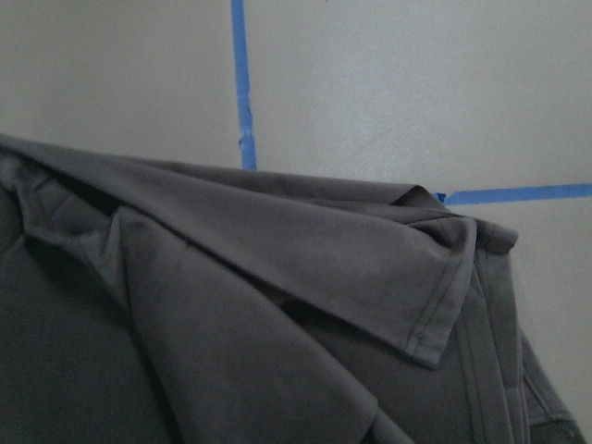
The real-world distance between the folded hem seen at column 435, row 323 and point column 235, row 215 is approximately 6 inches.
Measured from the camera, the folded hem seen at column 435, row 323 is 10 inches away.
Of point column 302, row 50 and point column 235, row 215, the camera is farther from point column 302, row 50.
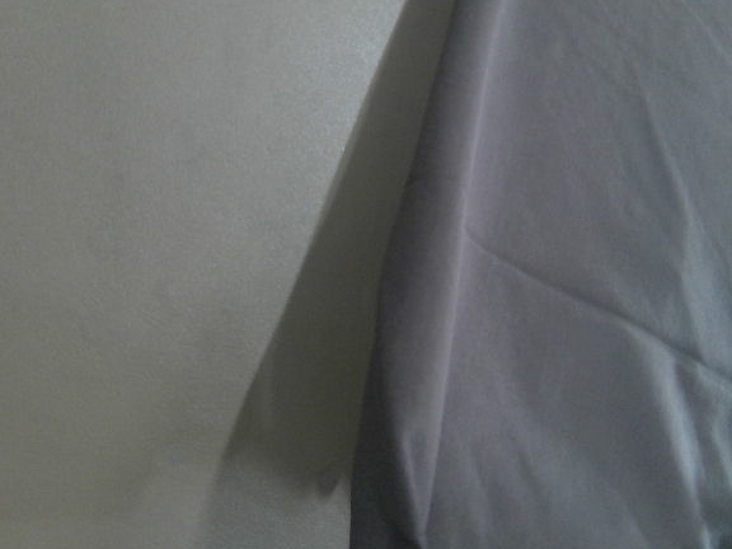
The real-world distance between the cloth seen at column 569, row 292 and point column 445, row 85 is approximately 4 inches.
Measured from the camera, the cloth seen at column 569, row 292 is 9 inches away.
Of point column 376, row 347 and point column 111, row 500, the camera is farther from point column 376, row 347.
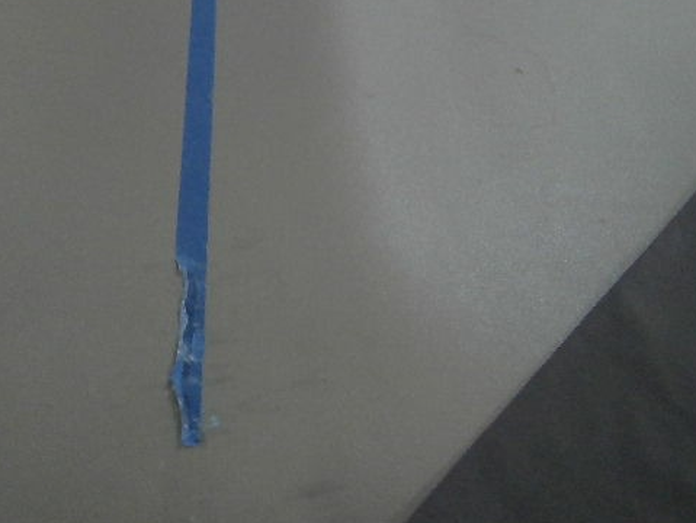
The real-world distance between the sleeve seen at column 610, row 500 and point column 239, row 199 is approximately 6 inches.
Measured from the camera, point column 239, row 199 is 9 inches away.
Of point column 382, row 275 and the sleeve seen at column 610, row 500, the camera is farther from point column 382, row 275.
